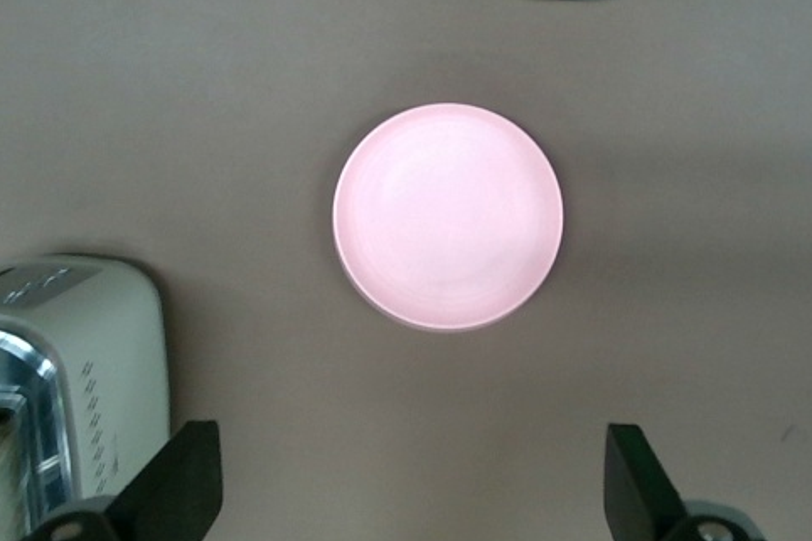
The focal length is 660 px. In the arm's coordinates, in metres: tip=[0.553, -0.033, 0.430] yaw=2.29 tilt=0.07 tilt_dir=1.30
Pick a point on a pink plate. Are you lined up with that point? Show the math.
Pink plate: at (445, 213)
Spot straight below the gripper: (424, 219)
Gap right in the picture ≈ 0.019 m
Gap up in the picture ≈ 0.005 m
Picture right, in the arm's axes = (cos(yaw), sin(yaw)) = (cos(2.29), sin(2.29)) = (-0.659, 0.752)
Picture up, in the arm's axes = (-sin(yaw), cos(yaw)) = (-0.752, -0.659)
Move = gap right · picture right + gap up · picture up = 0.019 · (-0.659, 0.752) + 0.005 · (-0.752, -0.659) = (-0.016, 0.011) m
Goal = tip + move = (0.553, -0.033) + (-0.016, 0.011) = (0.537, -0.022) m
Distance to move = √((-0.016)² + 0.011²) = 0.019 m
Lined up (within 0.02 m)? 0.019 < 0.02, so yes
